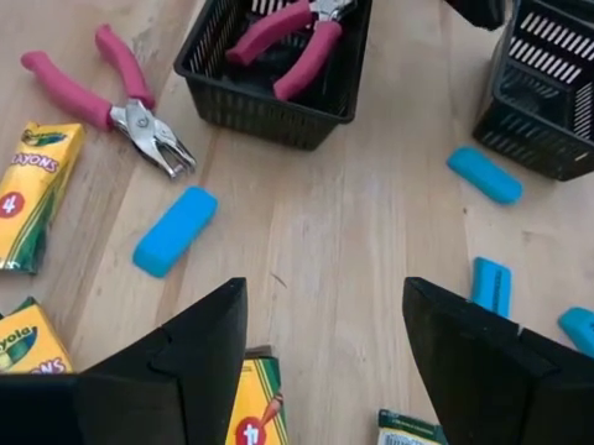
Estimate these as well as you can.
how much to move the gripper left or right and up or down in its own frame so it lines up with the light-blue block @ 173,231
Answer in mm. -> left: 77 mm, then down: 31 mm
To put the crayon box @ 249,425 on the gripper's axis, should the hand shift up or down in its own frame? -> down
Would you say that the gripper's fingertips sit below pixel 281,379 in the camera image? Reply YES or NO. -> NO
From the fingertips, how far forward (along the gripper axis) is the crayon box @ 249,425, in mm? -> 49 mm
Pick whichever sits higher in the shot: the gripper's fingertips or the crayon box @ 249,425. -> the gripper's fingertips
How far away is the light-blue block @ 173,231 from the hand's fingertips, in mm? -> 147 mm
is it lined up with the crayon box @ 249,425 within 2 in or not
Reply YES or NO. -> NO
